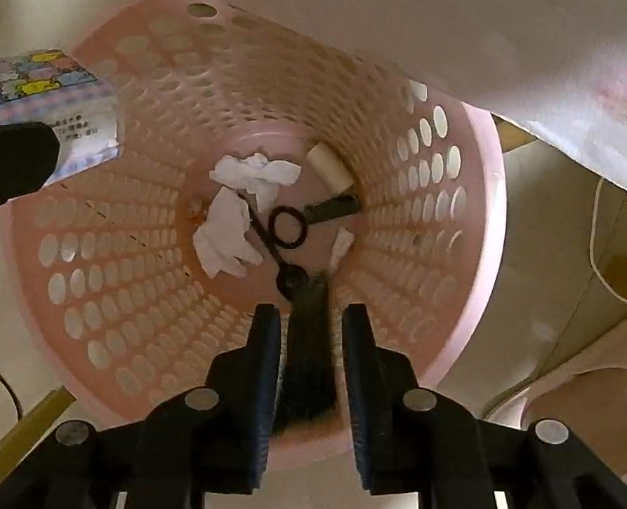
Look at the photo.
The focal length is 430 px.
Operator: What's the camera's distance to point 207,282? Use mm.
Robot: I'd say 378mm.
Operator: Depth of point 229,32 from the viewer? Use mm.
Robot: Looks like 222mm.
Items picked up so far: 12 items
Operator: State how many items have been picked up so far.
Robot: 12 items
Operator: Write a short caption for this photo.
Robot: A black gripper reaches over a pink basket holding crumpled white tissues and a few small items.
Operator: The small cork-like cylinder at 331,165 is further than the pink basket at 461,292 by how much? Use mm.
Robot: The gap is 190mm.
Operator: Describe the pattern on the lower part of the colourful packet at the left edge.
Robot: A pale checked pattern
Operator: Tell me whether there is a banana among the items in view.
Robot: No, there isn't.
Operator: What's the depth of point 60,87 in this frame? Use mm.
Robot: Estimated at 101mm.
